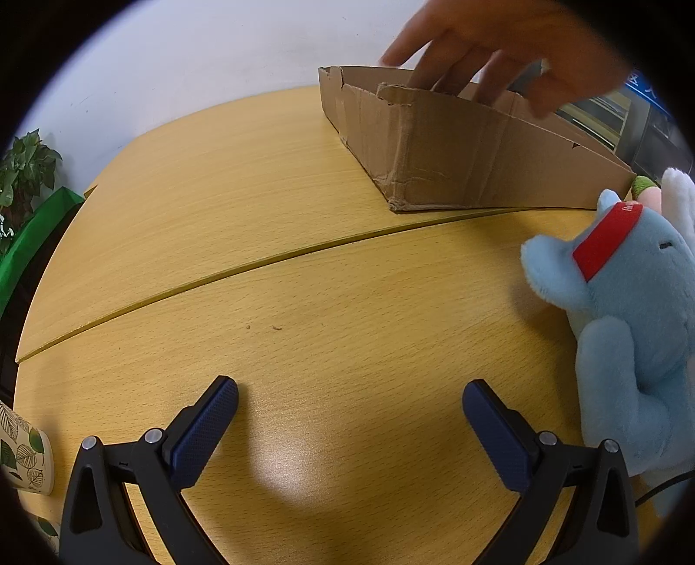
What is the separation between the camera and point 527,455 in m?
0.056

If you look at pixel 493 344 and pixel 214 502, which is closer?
pixel 214 502

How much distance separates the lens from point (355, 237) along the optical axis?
0.197 meters

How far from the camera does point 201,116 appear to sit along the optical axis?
0.513 m

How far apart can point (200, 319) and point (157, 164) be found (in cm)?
37.7

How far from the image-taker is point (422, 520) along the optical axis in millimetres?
90

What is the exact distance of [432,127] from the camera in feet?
0.487

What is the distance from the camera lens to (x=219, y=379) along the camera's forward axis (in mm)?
108

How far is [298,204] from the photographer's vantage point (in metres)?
0.222

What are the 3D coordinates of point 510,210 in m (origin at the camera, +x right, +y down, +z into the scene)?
(0.165, -0.091, 0.225)

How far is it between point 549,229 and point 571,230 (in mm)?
46

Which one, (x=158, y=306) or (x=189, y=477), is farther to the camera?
(x=158, y=306)

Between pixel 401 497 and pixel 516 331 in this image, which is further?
pixel 516 331

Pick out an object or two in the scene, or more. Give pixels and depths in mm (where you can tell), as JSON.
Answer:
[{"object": "red band", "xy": [607, 242]}, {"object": "leaf-patterned cup", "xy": [22, 456]}, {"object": "wooden table", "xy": [304, 282], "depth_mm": 171}, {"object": "shallow cardboard box", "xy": [456, 156], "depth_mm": 170}]

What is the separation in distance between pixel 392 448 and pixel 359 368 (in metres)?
0.045

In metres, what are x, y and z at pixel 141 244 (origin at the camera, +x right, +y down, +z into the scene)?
(-0.204, -0.055, 0.201)

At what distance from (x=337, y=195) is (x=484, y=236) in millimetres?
135

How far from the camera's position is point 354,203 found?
22.2cm
